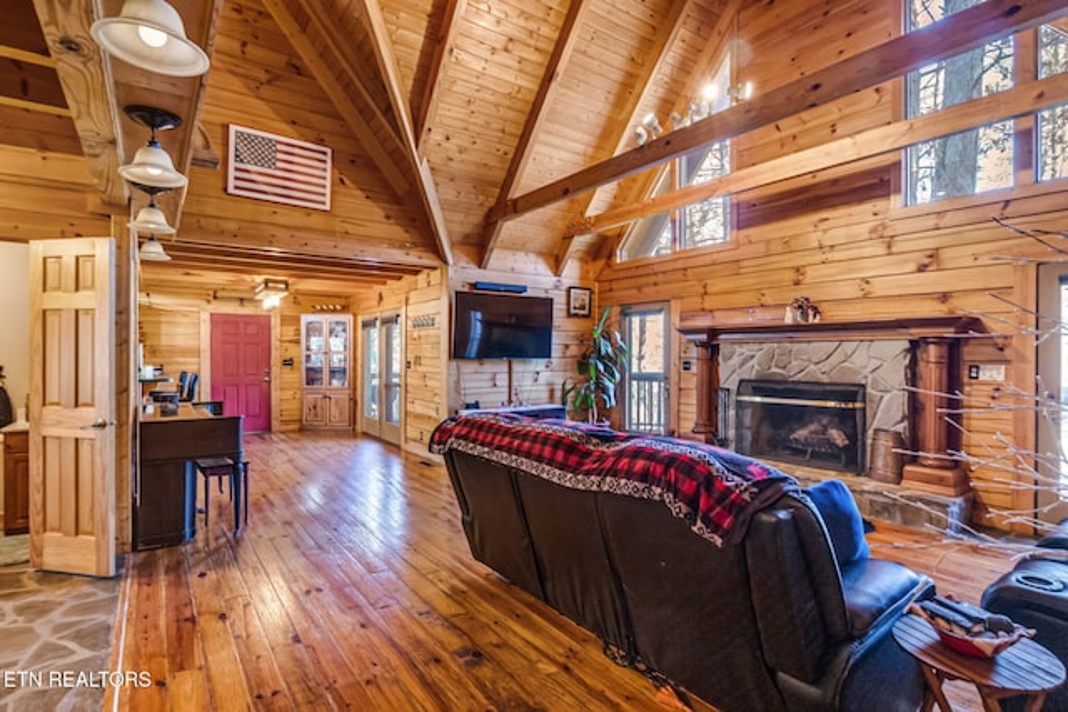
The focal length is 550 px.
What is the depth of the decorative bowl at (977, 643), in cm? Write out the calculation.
Opposite edges: (937, 635), (1033, 634)
Actual size ≈ 27.2 cm
Size in pixels = √((1033 − 937)² + (635 − 634)²) = 96 px
Depth = focal length × actual size / size in pixels = 550 × 27.2 / 96 = 155.8 cm
